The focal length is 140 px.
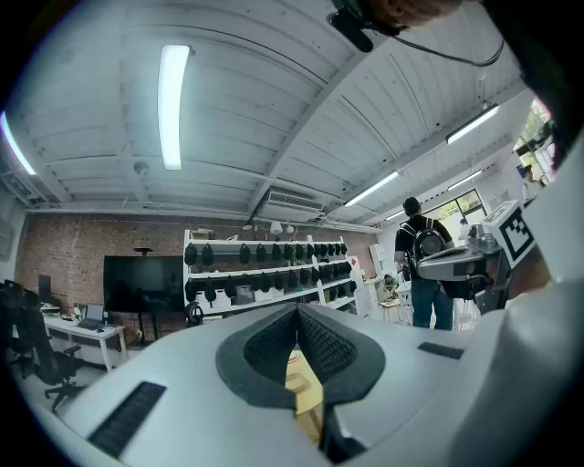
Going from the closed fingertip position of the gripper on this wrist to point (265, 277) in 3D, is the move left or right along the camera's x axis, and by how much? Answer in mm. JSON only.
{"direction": "left", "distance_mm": 384}

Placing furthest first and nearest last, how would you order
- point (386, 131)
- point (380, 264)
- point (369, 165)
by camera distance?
1. point (380, 264)
2. point (369, 165)
3. point (386, 131)

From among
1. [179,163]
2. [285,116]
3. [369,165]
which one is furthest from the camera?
[369,165]

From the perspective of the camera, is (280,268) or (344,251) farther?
(344,251)

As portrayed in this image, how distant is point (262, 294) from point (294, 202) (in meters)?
1.704

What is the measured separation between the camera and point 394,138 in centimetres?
162.9

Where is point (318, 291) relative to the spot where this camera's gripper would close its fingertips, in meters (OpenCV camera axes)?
(0.432, 0.940, 2.194)

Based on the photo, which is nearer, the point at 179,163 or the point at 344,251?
the point at 179,163

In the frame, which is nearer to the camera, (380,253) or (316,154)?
(316,154)

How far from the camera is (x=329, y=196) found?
2.720 metres

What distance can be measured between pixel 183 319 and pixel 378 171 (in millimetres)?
4052

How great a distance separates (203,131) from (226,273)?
5.724 ft

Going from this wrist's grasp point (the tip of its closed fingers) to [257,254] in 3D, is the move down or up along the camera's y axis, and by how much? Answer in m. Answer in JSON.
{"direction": "down", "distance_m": 0.232}

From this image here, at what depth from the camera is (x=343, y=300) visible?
8.540ft

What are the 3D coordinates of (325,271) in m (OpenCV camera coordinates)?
(0.589, 0.685, 2.506)

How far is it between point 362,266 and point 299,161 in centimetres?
398.2

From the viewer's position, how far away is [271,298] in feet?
5.880

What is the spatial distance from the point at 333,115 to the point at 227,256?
8.703 feet

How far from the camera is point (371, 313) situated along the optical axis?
287.4cm

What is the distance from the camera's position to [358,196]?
259.4 centimetres

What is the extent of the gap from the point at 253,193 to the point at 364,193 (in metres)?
2.186

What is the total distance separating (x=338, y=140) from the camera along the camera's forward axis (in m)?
1.691

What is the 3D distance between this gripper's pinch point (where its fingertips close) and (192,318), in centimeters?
125.4

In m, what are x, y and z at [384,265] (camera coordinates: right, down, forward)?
(3.526, 1.209, 4.757)

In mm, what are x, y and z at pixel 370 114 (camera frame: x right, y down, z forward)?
(981, -1536, 1292)

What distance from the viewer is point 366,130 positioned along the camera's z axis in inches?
61.02

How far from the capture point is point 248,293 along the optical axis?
1670 mm
